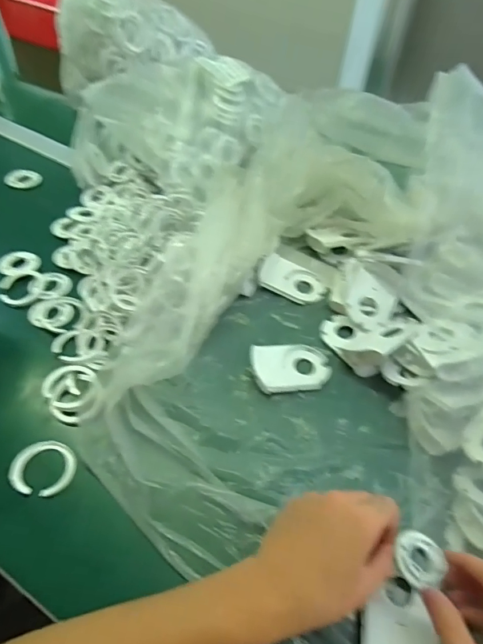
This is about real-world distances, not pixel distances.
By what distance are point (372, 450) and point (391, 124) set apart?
432mm

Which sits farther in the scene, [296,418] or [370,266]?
[370,266]

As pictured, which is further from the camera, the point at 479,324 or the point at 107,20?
the point at 107,20

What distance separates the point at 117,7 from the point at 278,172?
41.7 centimetres

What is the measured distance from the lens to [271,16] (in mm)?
1581

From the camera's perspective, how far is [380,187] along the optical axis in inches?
20.77

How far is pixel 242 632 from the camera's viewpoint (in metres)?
0.257

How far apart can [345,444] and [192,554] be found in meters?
0.174

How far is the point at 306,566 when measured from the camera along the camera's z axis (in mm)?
276

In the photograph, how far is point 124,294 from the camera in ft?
1.615

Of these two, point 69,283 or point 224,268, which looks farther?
point 69,283

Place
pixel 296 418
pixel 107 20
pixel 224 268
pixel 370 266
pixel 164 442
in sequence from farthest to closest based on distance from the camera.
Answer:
pixel 107 20, pixel 370 266, pixel 224 268, pixel 296 418, pixel 164 442

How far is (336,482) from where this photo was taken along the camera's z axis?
37.9 centimetres

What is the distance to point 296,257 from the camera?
608 mm

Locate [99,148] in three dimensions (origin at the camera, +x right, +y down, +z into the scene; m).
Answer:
(-0.215, -0.255, 0.693)

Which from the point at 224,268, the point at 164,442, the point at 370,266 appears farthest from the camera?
the point at 370,266

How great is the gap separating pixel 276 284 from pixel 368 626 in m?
0.377

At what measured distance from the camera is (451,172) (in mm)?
468

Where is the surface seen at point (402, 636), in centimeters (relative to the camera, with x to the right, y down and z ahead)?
(11.6, 22.6, 28.5)

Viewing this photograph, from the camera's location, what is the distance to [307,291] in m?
0.555

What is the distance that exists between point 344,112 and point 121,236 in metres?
0.332

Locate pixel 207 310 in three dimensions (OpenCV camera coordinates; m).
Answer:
(-0.036, -0.010, 0.463)

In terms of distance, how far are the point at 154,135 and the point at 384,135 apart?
1.037ft
